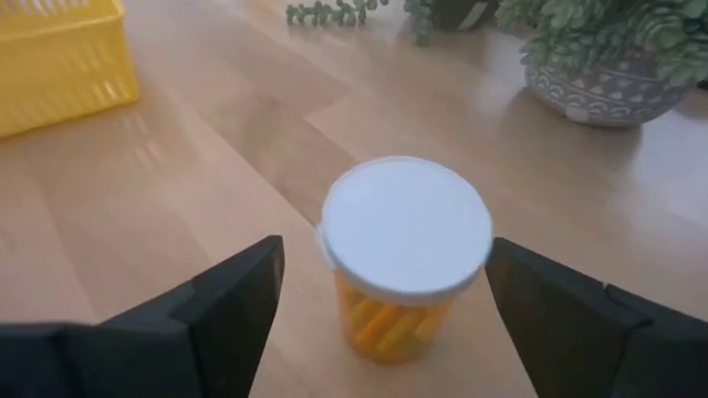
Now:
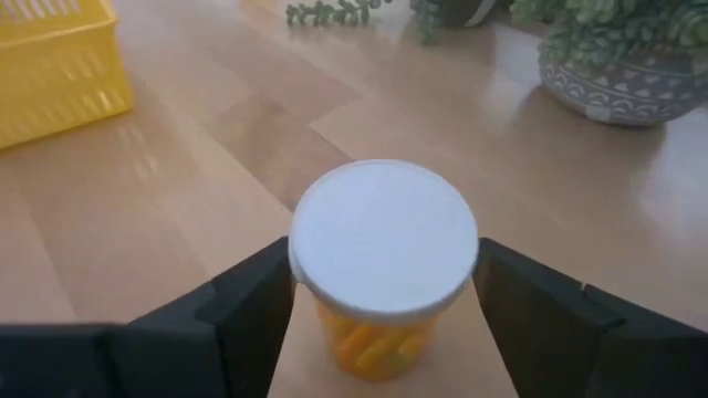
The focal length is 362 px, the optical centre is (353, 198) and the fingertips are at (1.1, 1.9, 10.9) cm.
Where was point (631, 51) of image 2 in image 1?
[602, 56]
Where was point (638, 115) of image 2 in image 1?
[613, 117]
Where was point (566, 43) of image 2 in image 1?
[545, 47]
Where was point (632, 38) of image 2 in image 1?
[602, 43]
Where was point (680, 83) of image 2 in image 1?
[650, 87]
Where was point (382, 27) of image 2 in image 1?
[378, 28]
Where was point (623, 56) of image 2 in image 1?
[596, 61]
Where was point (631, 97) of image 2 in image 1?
[605, 100]
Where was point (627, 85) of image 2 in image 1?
[602, 88]
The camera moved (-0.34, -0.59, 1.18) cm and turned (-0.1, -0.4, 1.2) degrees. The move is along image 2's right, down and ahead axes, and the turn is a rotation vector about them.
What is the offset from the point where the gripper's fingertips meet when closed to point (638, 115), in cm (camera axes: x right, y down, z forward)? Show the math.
Match in image 1: (613, 117)
Lens distortion: small
Corrected for the turn = (613, 117) rotated by (0.1, 0.4, -1.2) degrees = (615, 110)
Shift in x = 615 - 638 = -23 px
Pixels from centre = 615 - 353 = 262 px
Depth = (focal length * move right - pixels from centre * move ahead) / shift = (362 * (-0.34) - 262 * 1.18) / (-23) = (-123.08 - 309.16) / (-23) = -432.24 / (-23) = 18.8 cm
Right of the camera ≈ 15.0 cm
Down from the camera ≈ -4.4 cm
Offset = (right, down, depth) - fingertips = (15.0, -4.4, 18.8) - (1.1, 1.9, 10.9) = (13.9, -6.3, 7.9) cm
Is that point where the fingertips would close? no
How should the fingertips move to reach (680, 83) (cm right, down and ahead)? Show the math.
Match in image 1: (650, 87)
Lens distortion: small
Corrected for the turn = (650, 87) rotated by (0.1, 0.4, -1.2) degrees = (652, 79)
Shift in x = 652 - 680 = -28 px
Pixels from centre = 652 - 353 = 299 px
Depth = (focal length * move right - pixels from centre * move ahead) / shift = (362 * (-0.34) - 299 * 1.18) / (-28) = (-123.08 - 352.82) / (-28) = -475.9 / (-28) = 17.0 cm
Right of the camera ≈ 15.6 cm
Down from the camera ≈ -5.5 cm
Offset = (right, down, depth) - fingertips = (15.6, -5.5, 17.0) - (1.1, 1.9, 10.9) = (14.5, -7.4, 6.1) cm
Is that point where the fingertips would close? no
